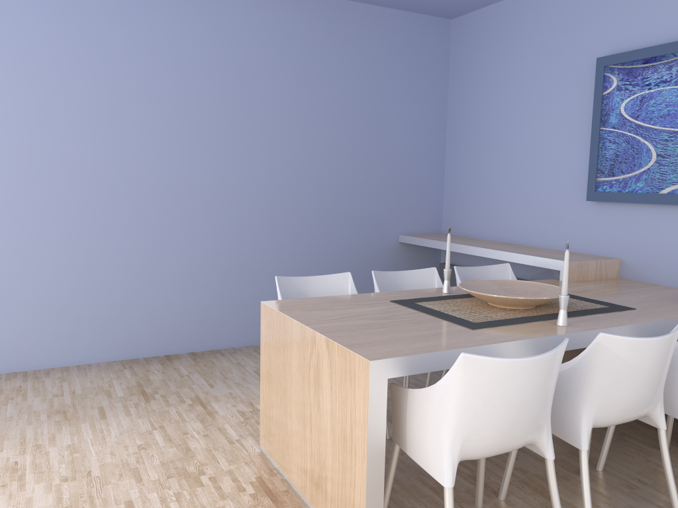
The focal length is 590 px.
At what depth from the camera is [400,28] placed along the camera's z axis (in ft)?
15.9

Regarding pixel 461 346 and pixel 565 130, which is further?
pixel 565 130

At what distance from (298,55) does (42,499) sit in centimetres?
339

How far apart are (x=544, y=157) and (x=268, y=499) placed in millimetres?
3049

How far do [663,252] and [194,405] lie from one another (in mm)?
2854

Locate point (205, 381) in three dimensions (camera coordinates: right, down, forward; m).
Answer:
(-0.85, 0.81, 3.74)

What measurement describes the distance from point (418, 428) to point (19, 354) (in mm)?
3032

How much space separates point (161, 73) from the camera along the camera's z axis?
159 inches

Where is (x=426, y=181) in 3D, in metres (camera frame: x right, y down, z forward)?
(0.76, -0.64, 5.14)

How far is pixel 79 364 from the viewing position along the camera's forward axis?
13.1ft

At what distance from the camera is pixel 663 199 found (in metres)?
3.35

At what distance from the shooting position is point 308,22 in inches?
176

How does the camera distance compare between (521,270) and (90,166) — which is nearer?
(90,166)

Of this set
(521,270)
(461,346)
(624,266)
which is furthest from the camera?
(521,270)

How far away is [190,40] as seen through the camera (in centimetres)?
409

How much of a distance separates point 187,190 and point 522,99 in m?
2.55

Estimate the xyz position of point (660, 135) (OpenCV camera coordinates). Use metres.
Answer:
(1.84, -0.68, 3.35)

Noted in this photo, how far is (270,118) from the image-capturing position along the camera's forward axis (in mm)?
4424

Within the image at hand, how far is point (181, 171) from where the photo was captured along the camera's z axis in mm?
4169

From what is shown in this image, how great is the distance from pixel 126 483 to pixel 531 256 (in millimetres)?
2647

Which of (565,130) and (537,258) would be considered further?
(565,130)

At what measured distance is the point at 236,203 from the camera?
438cm

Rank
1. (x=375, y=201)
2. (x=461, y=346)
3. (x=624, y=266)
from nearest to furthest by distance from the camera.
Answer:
1. (x=461, y=346)
2. (x=624, y=266)
3. (x=375, y=201)
